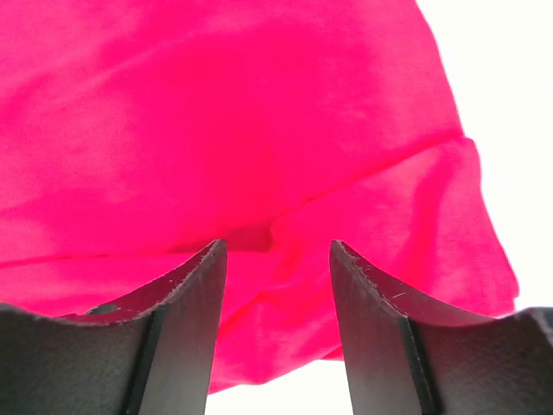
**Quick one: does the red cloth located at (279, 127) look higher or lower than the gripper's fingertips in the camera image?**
higher

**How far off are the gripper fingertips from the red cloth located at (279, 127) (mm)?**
approx. 99 millimetres

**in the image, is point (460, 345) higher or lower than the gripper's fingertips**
lower

